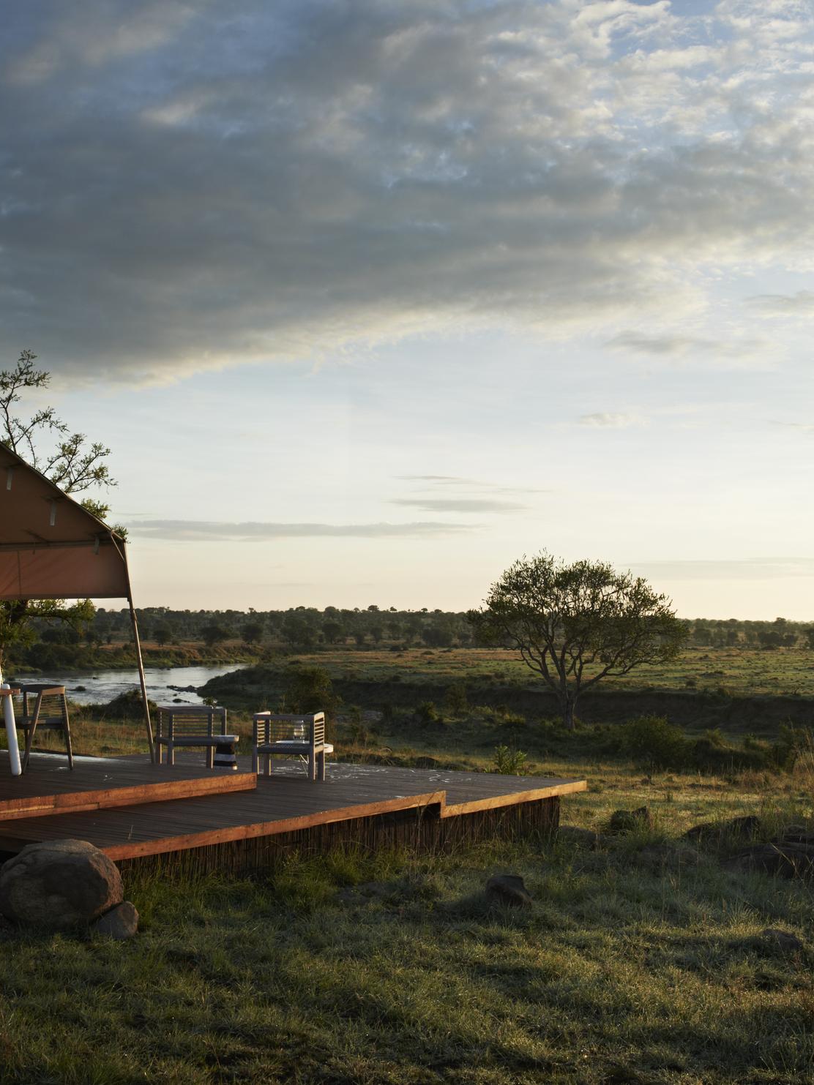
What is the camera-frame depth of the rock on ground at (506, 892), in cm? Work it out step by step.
Edges: (485, 892), (529, 892)
Real size parallel to the image plane ≈ 24.9 cm
Apparent size = 529 − 485 = 44 px
Focal length ≈ 1110 px
Depth = focal length × real size / apparent size = 1110 × 24.9 / 44 = 628.2 cm
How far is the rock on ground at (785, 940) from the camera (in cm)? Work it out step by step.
Edges: (761, 937), (804, 944)
Real size parallel to the image plane ≈ 21.8 cm
Apparent size = √((804 − 761)² + (944 − 937)²) = 44 px
Depth = focal length × real size / apparent size = 1110 × 21.8 / 44 = 550.0 cm
